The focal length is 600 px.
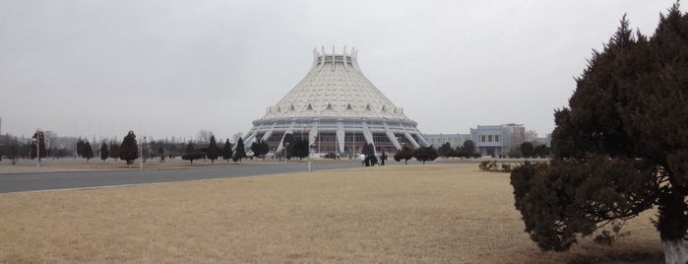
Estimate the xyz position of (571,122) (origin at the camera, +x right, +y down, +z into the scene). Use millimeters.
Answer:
(2385, -98, 6266)

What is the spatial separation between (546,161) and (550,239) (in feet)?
4.06

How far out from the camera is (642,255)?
7.64m

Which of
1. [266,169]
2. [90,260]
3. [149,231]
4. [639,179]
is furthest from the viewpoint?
[266,169]

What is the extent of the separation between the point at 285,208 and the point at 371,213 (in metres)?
2.13

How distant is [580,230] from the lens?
5.56m

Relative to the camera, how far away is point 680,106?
5039mm

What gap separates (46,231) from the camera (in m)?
9.55

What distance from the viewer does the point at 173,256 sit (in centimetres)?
752

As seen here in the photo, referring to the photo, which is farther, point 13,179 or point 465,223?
point 13,179

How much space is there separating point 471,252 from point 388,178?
19.1m

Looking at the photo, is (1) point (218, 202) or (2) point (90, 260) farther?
(1) point (218, 202)

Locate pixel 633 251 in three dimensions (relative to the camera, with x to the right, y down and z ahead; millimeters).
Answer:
(3795, 1568, 7832)

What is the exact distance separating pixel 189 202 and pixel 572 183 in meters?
11.1

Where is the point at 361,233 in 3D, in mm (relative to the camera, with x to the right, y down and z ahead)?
(280, 1610, 9438)

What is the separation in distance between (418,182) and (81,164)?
48347mm

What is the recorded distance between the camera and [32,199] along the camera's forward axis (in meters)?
15.5

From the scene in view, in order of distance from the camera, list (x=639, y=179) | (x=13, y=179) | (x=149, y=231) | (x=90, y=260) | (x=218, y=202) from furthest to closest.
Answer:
(x=13, y=179), (x=218, y=202), (x=149, y=231), (x=90, y=260), (x=639, y=179)

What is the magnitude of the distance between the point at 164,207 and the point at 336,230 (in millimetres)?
5449

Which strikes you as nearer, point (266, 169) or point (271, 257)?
point (271, 257)

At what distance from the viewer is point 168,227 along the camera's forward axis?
1022 cm

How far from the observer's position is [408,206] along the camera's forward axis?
45.0 ft

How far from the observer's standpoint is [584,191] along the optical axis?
547cm
